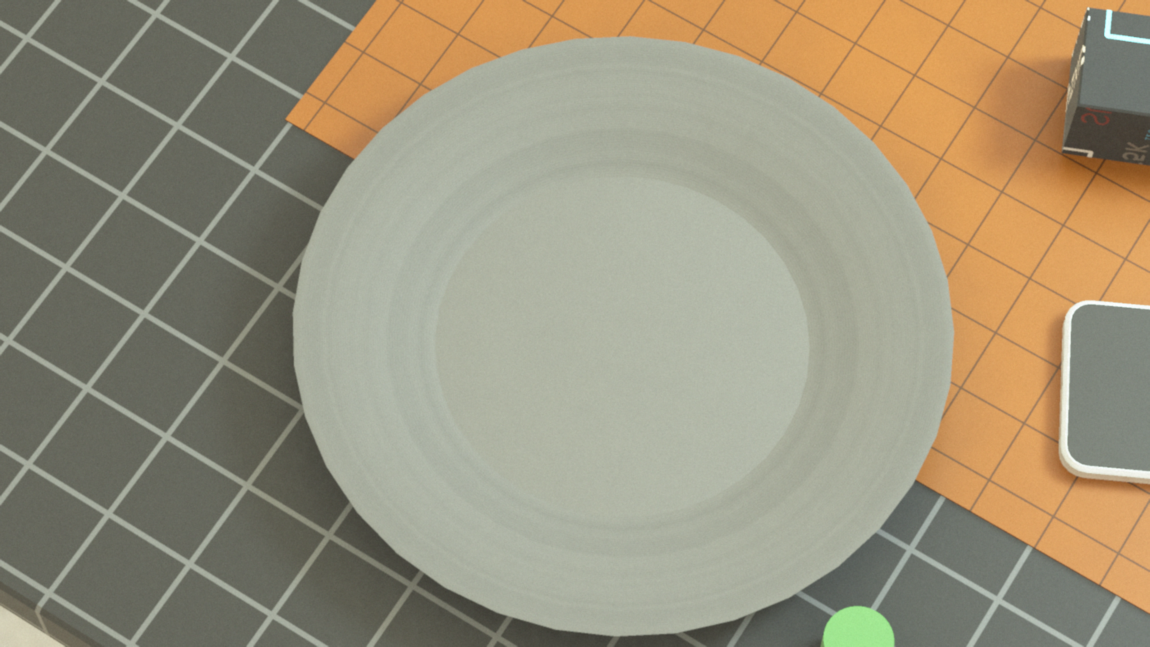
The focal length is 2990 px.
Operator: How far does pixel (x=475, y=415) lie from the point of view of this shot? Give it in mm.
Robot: 1090
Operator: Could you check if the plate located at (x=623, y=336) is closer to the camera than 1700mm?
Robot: Yes.
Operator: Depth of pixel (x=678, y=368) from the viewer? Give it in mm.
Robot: 1099
